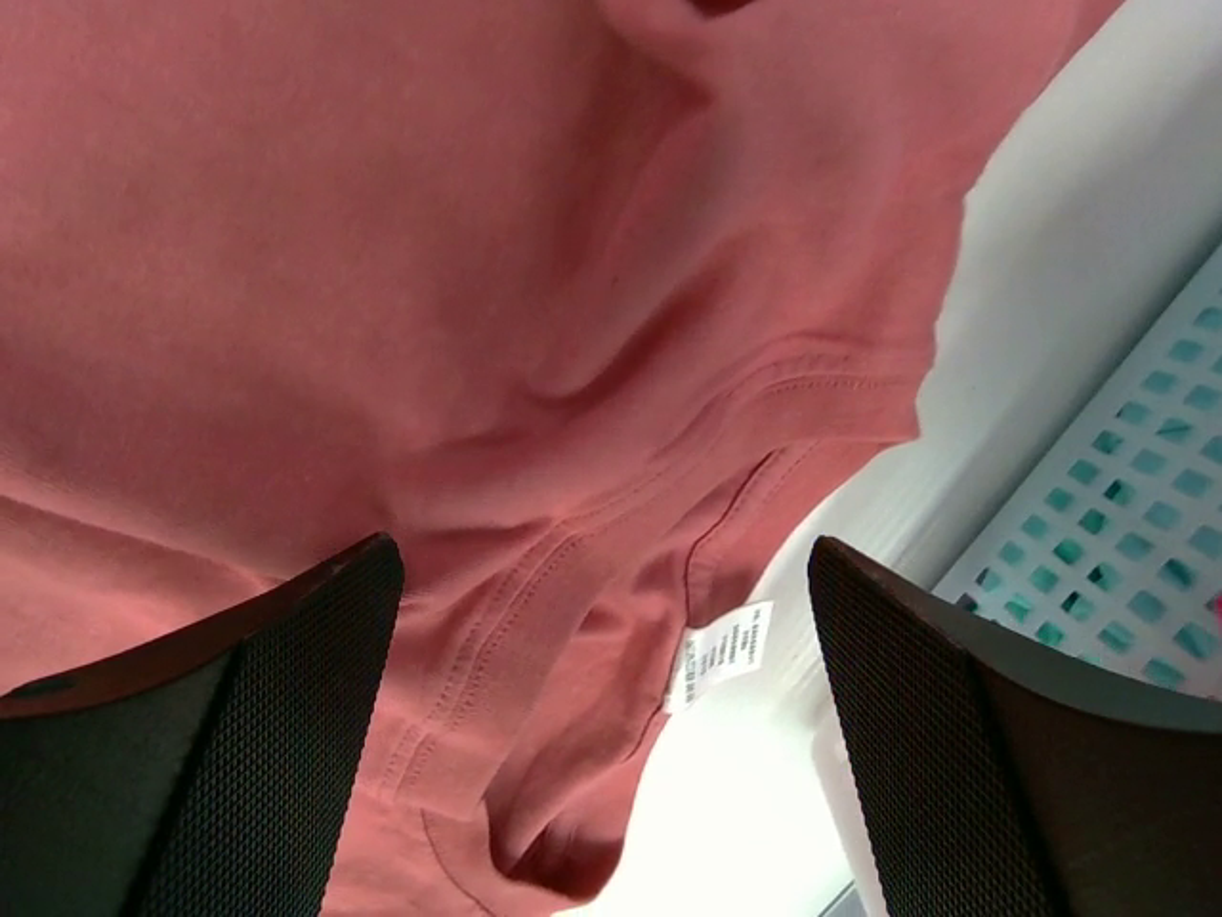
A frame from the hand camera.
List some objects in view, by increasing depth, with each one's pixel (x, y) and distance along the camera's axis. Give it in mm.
red cloth: [581, 306], 150 mm
white perforated plastic basket: [1108, 554], 198 mm

